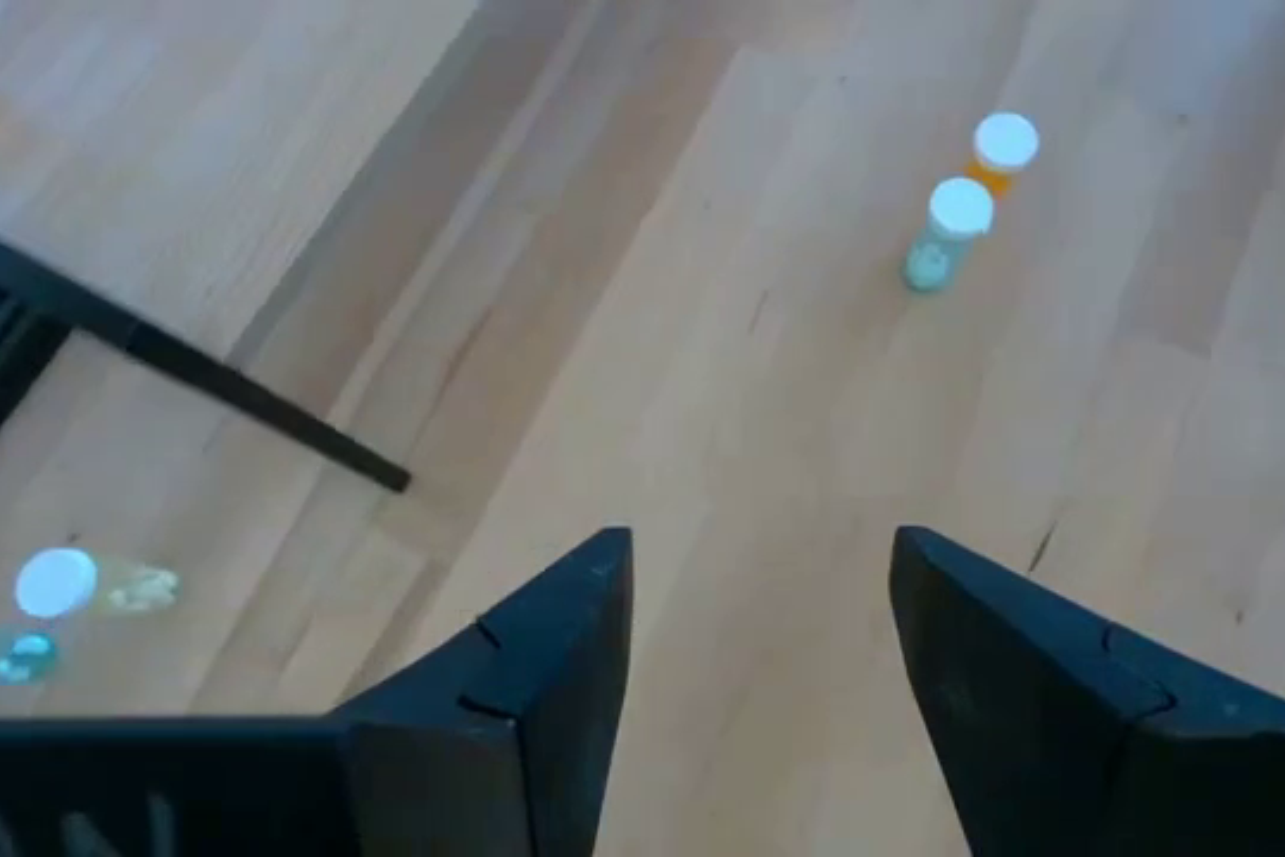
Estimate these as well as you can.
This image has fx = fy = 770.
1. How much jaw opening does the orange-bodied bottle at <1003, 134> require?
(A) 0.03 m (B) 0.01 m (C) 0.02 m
(A) 0.03 m
